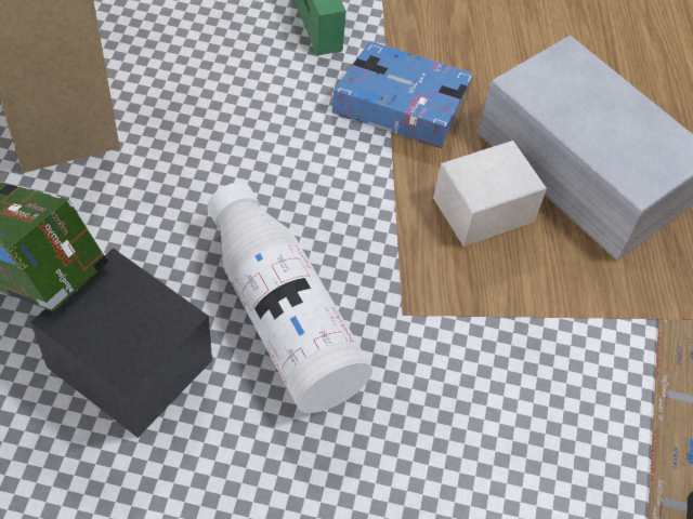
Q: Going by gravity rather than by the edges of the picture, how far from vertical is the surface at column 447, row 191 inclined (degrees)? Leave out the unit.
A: 0
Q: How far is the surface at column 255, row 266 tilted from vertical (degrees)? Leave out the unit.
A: 59
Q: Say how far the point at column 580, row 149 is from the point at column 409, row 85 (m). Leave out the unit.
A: 0.139
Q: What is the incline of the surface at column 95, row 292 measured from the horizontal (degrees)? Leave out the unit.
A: 0
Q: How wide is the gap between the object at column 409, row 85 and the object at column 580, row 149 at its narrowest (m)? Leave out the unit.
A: 0.019
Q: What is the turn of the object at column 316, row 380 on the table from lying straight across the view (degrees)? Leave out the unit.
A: 63
